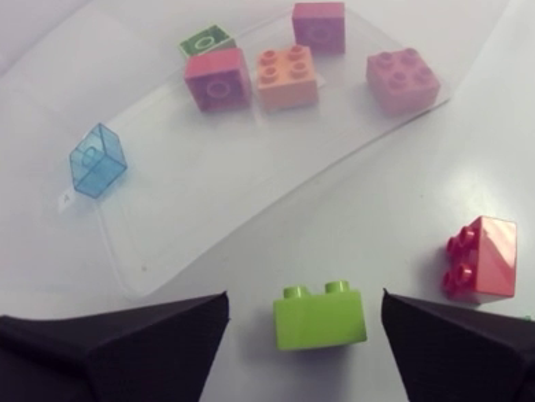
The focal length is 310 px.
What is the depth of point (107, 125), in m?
0.188
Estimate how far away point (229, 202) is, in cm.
15.7
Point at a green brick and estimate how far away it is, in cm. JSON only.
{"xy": [318, 318], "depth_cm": 10.5}
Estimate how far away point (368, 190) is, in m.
0.153
